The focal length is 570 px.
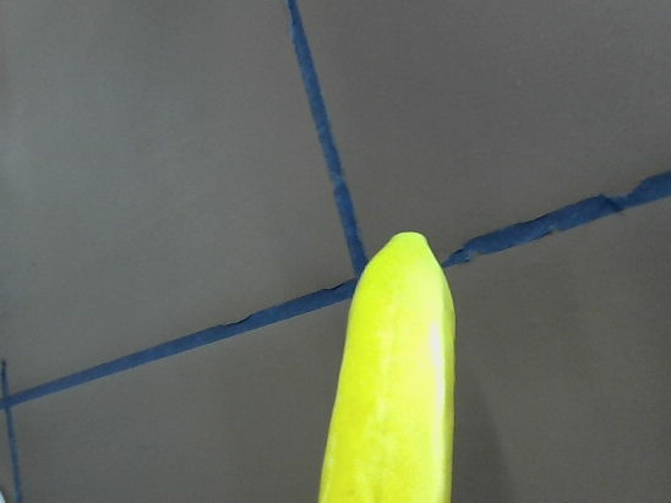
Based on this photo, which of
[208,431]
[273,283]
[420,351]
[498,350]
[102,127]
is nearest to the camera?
[420,351]

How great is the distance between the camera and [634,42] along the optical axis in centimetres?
24.2

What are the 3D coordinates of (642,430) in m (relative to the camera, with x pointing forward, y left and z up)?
(0.233, -0.126, -0.074)

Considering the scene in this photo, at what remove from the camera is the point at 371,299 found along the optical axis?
0.171 meters

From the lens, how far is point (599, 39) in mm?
250

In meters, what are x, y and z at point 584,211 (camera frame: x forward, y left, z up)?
(0.249, -0.108, 0.018)

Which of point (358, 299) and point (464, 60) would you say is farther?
point (464, 60)

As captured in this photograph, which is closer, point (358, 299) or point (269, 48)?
point (358, 299)

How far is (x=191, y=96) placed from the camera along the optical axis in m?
0.391

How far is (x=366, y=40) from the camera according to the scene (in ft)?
1.034

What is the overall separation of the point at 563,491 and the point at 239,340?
20.1cm

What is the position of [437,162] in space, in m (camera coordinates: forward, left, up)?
(0.288, -0.052, 0.045)

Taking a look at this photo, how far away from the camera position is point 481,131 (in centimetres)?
27.6

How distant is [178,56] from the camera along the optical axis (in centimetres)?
40.1

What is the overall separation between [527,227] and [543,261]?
0.017 meters

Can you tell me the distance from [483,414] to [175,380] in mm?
217

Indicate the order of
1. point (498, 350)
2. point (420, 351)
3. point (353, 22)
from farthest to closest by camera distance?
point (353, 22)
point (498, 350)
point (420, 351)

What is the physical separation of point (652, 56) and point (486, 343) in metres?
0.141

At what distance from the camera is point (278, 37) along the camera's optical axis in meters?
0.350

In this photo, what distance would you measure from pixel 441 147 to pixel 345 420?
0.174m

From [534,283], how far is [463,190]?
56mm

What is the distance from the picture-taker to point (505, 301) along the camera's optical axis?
0.266 m
